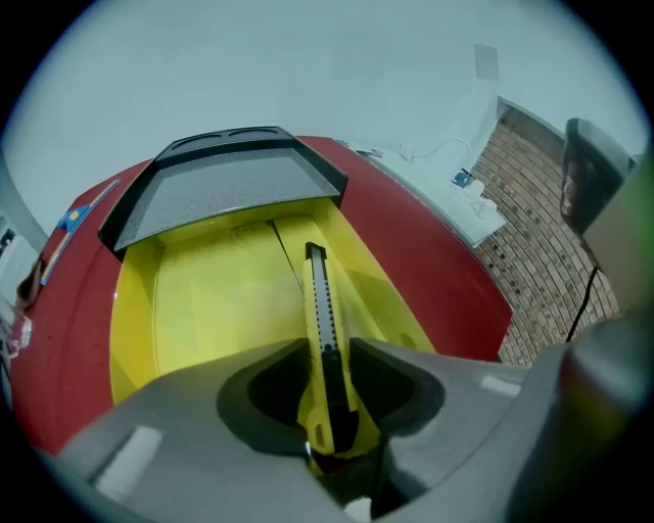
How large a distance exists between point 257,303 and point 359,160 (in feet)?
1.571

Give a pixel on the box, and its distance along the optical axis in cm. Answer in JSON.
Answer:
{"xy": [193, 307], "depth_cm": 10.9}

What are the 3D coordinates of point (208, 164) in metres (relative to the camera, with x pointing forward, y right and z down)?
(0.154, -0.157, -0.129)

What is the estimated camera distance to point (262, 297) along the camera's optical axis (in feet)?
0.425

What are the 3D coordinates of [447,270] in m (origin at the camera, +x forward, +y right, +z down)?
(0.206, 0.186, 0.012)

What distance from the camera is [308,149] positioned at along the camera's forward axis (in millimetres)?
181

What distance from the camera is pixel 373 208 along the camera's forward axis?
0.261 metres

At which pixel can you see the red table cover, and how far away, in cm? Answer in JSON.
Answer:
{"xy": [440, 275], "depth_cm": 19.8}

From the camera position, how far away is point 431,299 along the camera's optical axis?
0.169 meters

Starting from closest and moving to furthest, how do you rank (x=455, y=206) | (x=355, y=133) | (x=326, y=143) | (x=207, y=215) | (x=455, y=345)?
1. (x=207, y=215)
2. (x=455, y=345)
3. (x=455, y=206)
4. (x=326, y=143)
5. (x=355, y=133)

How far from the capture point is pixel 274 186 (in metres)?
0.146

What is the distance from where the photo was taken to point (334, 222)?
0.165 m

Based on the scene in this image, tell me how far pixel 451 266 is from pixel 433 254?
3.7cm

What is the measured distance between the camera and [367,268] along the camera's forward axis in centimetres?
14.3

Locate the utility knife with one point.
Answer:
[324, 341]

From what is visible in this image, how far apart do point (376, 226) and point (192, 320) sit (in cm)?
25.5

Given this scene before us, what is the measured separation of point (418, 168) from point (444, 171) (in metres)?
0.340

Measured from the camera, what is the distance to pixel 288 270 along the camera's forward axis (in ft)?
0.493

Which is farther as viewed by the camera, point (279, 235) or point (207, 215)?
point (279, 235)

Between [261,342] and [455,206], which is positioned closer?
[261,342]

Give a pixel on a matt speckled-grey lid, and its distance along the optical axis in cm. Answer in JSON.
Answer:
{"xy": [230, 190], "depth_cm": 13.3}
